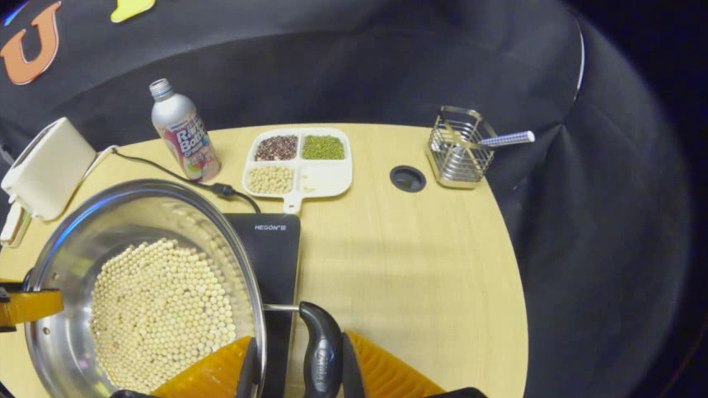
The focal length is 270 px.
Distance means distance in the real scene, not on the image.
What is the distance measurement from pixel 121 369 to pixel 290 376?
16.1 cm

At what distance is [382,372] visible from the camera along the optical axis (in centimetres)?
9.1

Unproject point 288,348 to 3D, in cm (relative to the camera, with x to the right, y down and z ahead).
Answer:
(-4.9, 14.0, 18.4)

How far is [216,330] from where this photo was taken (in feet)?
0.510

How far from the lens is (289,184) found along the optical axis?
349mm

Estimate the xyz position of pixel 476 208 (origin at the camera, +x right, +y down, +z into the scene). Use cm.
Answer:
(17.7, 1.0, 35.2)

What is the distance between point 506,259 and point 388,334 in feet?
0.631

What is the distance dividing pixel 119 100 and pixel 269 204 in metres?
0.525

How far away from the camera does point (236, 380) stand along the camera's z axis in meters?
0.076

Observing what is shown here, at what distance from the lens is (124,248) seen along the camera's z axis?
0.179 meters

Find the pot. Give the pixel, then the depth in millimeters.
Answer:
[94,245], 158 millimeters

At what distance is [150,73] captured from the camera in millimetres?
385

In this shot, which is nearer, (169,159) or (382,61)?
(169,159)

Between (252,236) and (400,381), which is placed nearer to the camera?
(400,381)

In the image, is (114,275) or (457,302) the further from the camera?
(457,302)

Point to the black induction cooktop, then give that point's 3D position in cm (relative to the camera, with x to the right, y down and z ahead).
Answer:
[277,250], at (-7.4, 5.6, 24.5)

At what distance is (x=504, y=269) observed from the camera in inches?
11.53

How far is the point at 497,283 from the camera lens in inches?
10.98

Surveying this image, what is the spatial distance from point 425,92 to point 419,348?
523 mm

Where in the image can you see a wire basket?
(456, 151)
